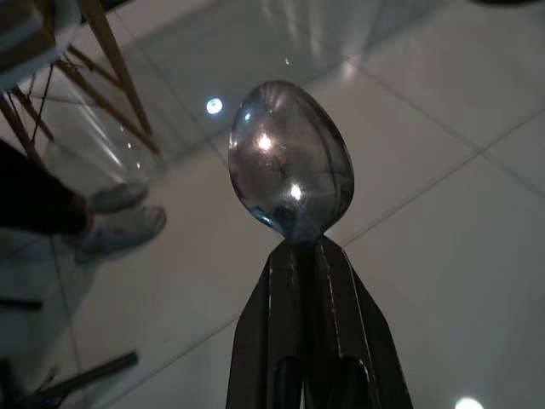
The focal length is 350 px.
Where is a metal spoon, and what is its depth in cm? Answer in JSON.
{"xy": [289, 162], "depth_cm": 10.4}
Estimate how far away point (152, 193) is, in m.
1.052
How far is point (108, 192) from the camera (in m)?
1.035
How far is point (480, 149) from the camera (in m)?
0.895
